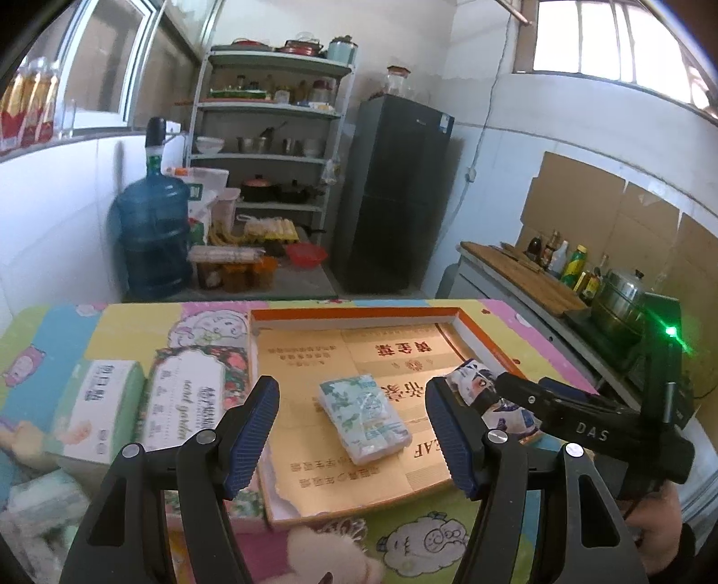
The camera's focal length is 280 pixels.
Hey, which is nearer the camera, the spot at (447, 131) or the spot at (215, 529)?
Of the two, the spot at (447, 131) and the spot at (215, 529), the one nearest the camera is the spot at (215, 529).
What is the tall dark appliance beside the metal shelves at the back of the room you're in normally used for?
Keeping food cold
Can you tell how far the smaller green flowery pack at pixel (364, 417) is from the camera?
The range from the camera to the smaller green flowery pack at pixel (364, 417) is 20.4 centimetres.
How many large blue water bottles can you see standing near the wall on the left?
There is one large blue water bottle.
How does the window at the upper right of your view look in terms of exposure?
Very bright and overexposed
